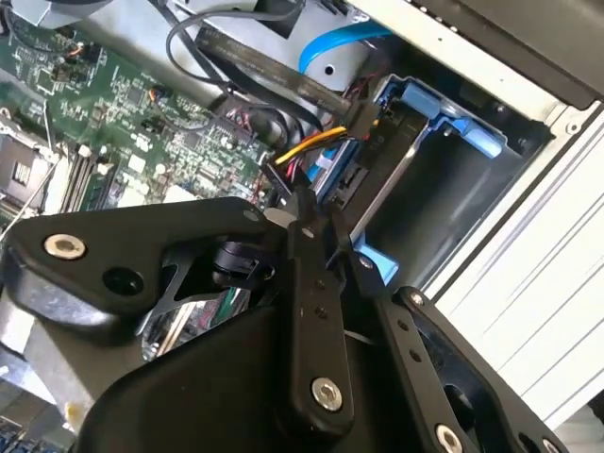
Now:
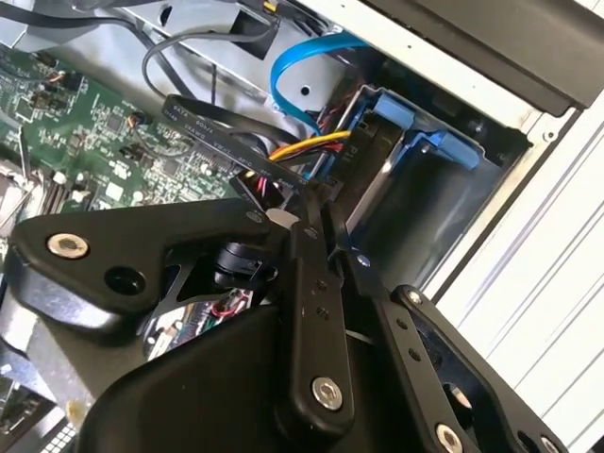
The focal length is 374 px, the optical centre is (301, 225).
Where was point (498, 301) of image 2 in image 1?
[508, 270]
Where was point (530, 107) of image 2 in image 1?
[556, 100]
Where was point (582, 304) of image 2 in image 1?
[589, 274]
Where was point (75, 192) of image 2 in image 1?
[99, 165]
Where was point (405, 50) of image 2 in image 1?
[435, 42]
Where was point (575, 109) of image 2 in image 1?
[600, 103]
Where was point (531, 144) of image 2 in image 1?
[554, 136]
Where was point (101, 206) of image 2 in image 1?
[124, 178]
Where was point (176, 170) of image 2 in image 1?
[196, 143]
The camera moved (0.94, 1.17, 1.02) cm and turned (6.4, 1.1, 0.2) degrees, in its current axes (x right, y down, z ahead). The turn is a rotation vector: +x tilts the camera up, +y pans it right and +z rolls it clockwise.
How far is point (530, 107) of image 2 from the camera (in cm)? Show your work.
Same point in image 1: (556, 100)
Lens distortion: small
Corrected for the turn = (556, 100) rotated by (-6.4, -1.1, -0.2) degrees = (538, 145)
Disparity in y = 145 - 107 = 38 px
Pixels from centre = 145 - 225 = -80 px
Depth = (focal length × move down - pixels from centre × move ahead) / disparity = (374 × 1.17 - (-80) × 1.02) / 38 = (437.58 - (-81.6)) / 38 = 519.18 / 38 = 13.7 cm
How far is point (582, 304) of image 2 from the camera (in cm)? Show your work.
Same point in image 1: (589, 274)
Lens distortion: small
Corrected for the turn = (589, 274) rotated by (-6.4, -1.1, -0.2) degrees = (584, 315)
Disparity in y = 315 - 304 = 11 px
Pixels from centre = 315 - 225 = 90 px
Depth = (focal length × move down - pixels from centre × move ahead) / disparity = (374 × 1.17 - 90 × 1.02) / 11 = (437.58 - 91.8) / 11 = 345.78 / 11 = 31.4 cm
